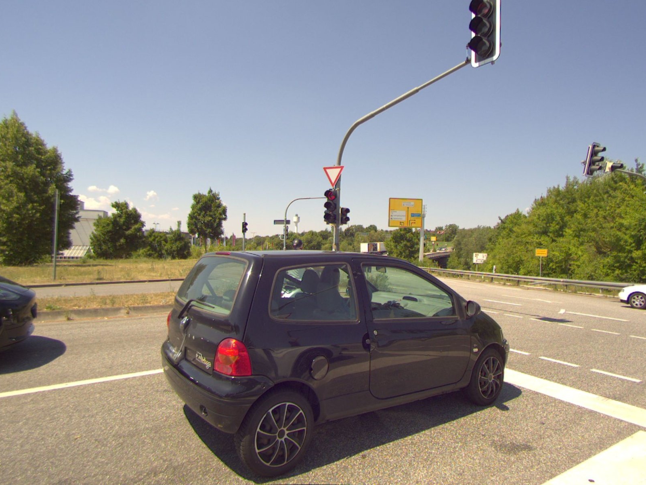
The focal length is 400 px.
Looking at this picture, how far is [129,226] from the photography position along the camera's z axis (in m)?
40.0

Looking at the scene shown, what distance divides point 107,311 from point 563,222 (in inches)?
1701

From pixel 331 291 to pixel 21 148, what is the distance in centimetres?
2523

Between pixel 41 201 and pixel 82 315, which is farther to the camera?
pixel 41 201

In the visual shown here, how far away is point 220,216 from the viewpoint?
44.4m

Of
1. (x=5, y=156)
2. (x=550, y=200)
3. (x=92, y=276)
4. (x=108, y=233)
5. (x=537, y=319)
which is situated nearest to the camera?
(x=537, y=319)

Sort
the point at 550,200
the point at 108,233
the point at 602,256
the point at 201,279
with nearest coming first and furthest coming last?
the point at 201,279, the point at 602,256, the point at 108,233, the point at 550,200

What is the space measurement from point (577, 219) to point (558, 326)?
34660 mm

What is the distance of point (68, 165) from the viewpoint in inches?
933

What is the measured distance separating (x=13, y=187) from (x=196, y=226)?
23169 mm

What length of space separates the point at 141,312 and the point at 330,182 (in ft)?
27.7

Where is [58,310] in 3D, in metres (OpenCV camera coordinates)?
(-4.74, 1.17, 6.95)

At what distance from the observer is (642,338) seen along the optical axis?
7.35 meters

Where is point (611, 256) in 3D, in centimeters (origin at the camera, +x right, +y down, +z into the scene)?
(2085, 99, 2948)

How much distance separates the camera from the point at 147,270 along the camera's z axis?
18660 mm

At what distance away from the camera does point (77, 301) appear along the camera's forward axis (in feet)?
24.9

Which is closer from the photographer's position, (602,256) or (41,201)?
(41,201)

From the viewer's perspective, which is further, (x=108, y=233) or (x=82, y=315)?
(x=108, y=233)

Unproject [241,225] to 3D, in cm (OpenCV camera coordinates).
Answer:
(-460, -90, 2225)

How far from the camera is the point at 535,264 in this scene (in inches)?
1493

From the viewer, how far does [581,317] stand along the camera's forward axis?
1017 centimetres

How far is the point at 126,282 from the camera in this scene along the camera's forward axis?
45.9 feet

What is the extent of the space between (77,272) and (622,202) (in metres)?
36.1
